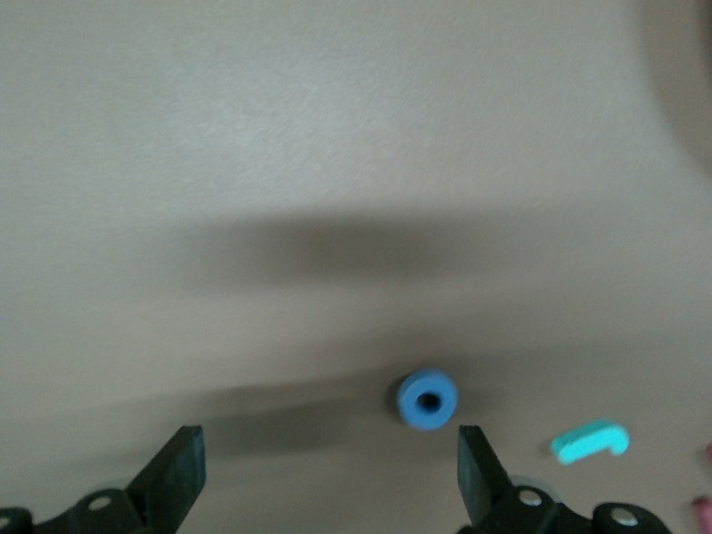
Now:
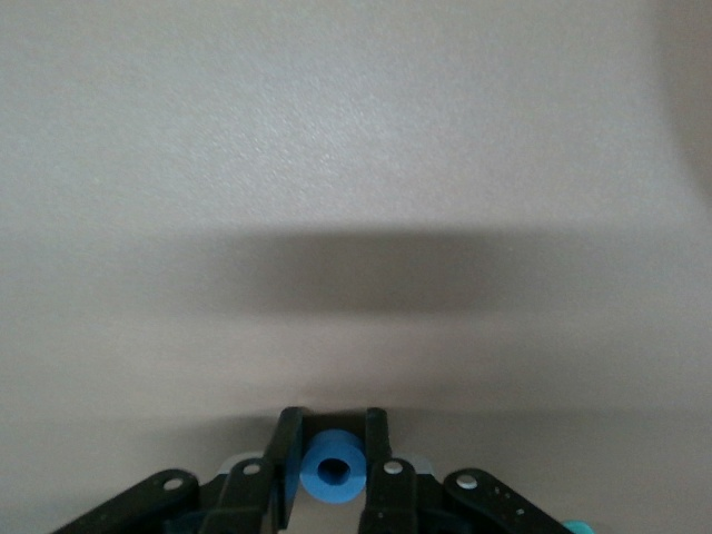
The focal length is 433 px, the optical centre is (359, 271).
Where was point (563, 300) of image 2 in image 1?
[578, 240]
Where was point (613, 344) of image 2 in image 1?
[619, 271]
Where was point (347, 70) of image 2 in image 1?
[392, 65]
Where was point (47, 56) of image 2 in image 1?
[134, 73]
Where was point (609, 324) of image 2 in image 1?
[614, 255]
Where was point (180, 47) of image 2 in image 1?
[249, 56]
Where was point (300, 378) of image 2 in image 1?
[372, 328]
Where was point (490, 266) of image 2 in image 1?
[518, 218]
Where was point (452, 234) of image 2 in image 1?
[486, 194]
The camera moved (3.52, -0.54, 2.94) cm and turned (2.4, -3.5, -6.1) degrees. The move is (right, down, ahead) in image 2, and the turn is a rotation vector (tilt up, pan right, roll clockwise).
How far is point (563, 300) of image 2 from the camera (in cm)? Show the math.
In image 1: (578, 240)
Lens distortion: small
With the camera's turn undone = (578, 240) rotated by (-2.4, 3.5, 6.1) degrees = (613, 283)
Disparity in x = 613 - 563 = 50 px
Pixels from centre = 613 - 359 = 254 px
Depth = (focal length * move right - pixels from centre * move ahead) / disparity = (433 * 3.52 - 254 * 2.94) / 50 = (1524.16 - 746.76) / 50 = 777.4 / 50 = 15.5 cm
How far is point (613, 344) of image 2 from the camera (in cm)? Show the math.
In image 1: (619, 271)
Lens distortion: small
With the camera's turn undone = (619, 271) rotated by (-2.4, 3.5, 6.1) degrees = (654, 320)
Disparity in x = 654 - 613 = 41 px
Pixels from centre = 654 - 359 = 295 px
Depth = (focal length * move right - pixels from centre * move ahead) / disparity = (433 * 3.52 - 295 * 2.94) / 41 = (1524.16 - 867.3) / 41 = 656.86 / 41 = 16.0 cm
